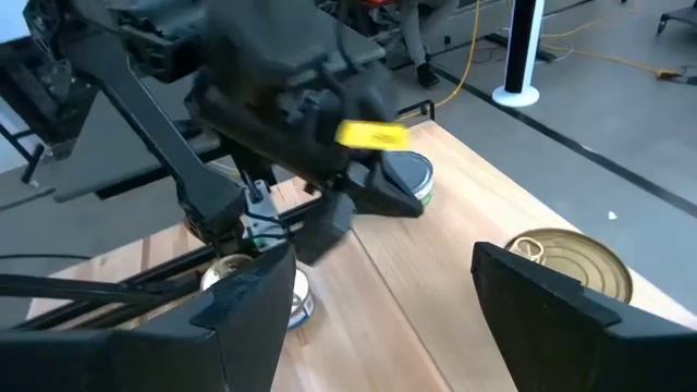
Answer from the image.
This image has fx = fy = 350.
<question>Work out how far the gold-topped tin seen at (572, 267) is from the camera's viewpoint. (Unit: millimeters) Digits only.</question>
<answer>261</answer>
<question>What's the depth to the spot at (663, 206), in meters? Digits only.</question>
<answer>1.600</answer>
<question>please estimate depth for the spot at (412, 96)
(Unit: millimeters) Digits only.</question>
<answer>2741</answer>
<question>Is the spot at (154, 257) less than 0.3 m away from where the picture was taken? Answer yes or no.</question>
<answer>No</answer>
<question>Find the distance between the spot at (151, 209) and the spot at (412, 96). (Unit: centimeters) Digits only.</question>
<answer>199.7</answer>
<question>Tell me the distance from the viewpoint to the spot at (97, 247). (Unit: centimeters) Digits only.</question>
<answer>200.8</answer>
